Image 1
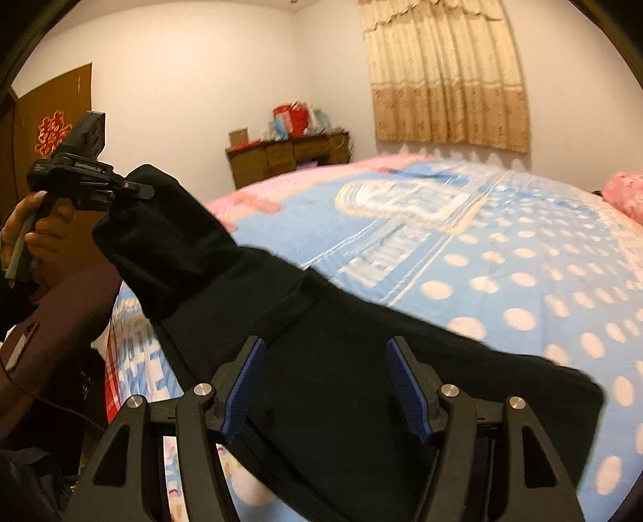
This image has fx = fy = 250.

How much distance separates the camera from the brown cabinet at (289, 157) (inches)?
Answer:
around 75.7 in
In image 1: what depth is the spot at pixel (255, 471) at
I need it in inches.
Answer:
around 4.0 in
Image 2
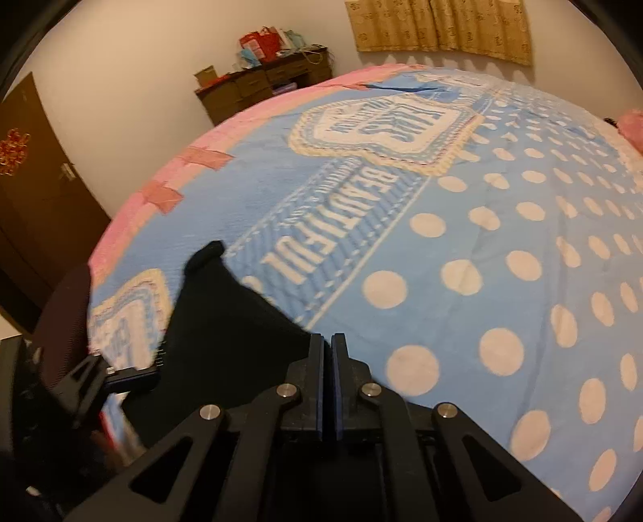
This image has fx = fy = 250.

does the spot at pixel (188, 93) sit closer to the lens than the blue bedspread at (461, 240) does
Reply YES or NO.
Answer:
NO
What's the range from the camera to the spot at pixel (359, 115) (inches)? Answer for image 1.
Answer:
around 85.9 in
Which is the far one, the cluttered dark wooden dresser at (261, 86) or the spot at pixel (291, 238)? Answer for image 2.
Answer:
the cluttered dark wooden dresser at (261, 86)
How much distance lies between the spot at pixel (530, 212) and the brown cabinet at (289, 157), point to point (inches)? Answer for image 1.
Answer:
around 75.8 in
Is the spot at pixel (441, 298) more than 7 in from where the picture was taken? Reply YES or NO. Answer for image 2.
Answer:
NO
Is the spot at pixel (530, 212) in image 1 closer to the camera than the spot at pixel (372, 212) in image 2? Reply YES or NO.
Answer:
NO
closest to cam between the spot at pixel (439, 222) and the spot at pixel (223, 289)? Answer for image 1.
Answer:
the spot at pixel (223, 289)
